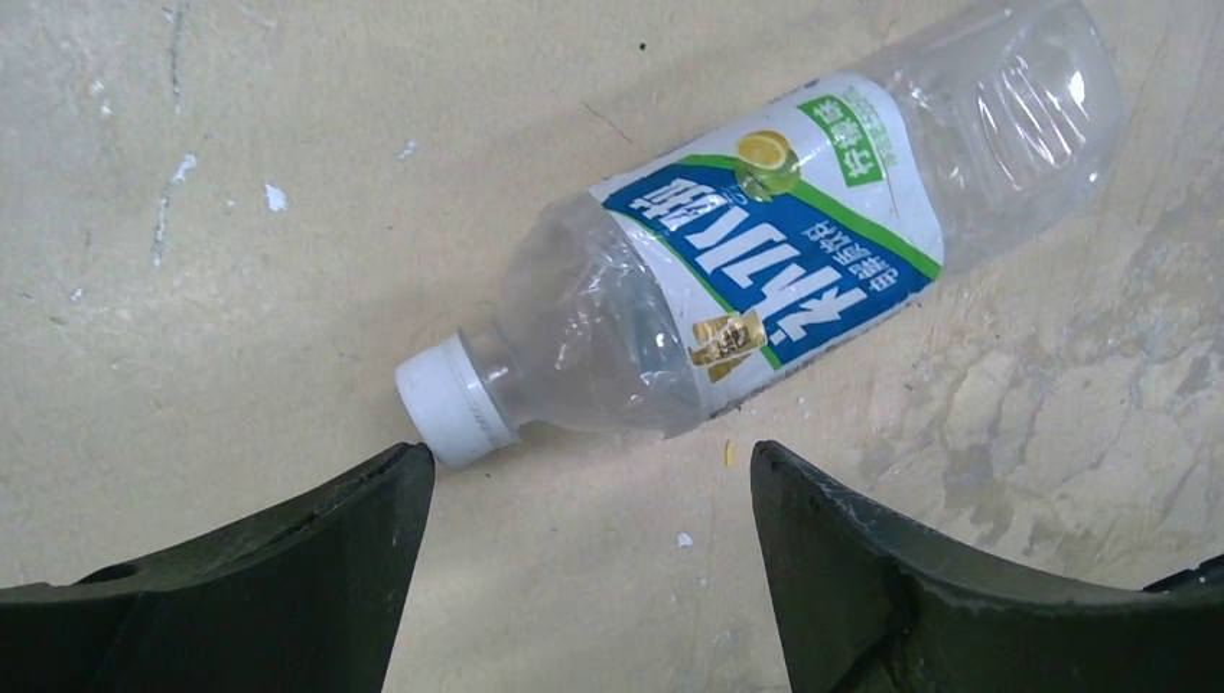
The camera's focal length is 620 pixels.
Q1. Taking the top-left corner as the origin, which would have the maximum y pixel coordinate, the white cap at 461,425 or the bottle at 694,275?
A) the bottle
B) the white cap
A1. B

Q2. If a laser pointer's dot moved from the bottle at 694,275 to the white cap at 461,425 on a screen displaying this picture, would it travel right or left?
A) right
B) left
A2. B

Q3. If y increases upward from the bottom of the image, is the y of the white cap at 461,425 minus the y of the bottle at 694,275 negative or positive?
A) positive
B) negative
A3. B

